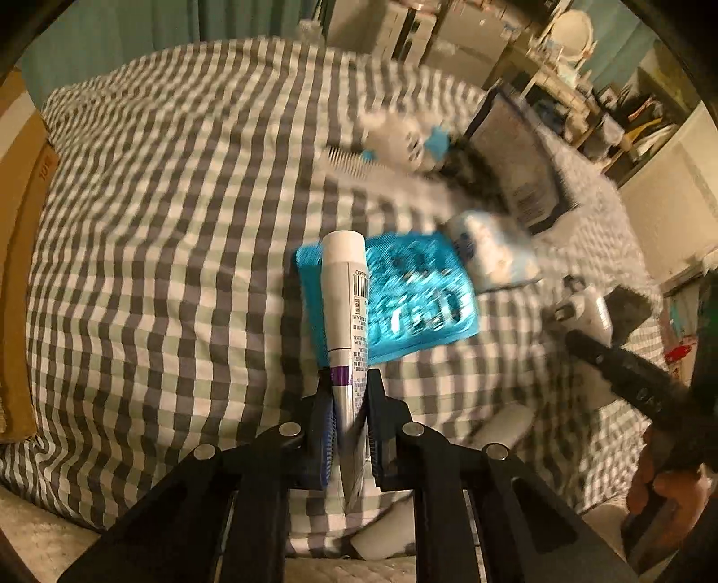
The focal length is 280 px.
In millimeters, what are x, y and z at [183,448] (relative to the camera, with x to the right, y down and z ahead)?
(-91, 76, 112)

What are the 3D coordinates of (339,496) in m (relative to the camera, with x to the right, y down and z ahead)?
(-0.007, 0.102, 0.123)

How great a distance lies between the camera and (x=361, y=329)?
0.102 metres

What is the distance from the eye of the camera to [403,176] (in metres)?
0.197

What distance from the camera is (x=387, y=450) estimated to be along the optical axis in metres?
0.072

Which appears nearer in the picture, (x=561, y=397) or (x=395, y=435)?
(x=395, y=435)

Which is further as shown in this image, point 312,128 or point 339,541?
point 312,128

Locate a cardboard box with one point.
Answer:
[23,269]

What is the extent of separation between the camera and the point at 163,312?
5.20 inches

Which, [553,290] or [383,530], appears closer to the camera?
[383,530]

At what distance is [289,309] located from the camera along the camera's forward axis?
0.149 metres

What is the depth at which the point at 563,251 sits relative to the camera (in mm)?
222

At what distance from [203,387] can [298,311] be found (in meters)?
0.067

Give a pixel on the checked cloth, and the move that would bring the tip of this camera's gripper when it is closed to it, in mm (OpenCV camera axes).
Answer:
(157, 215), offset (-131, -95, 14)

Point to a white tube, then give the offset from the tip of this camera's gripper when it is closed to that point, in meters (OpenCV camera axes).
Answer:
(344, 296), offset (-0.003, -0.038, -0.030)

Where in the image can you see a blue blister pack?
(404, 301)

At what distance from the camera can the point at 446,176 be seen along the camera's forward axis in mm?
208

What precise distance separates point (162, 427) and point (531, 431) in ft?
0.803

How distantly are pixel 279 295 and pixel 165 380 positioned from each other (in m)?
0.082

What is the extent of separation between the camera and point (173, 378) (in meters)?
0.123

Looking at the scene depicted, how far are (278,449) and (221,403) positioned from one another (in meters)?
0.075
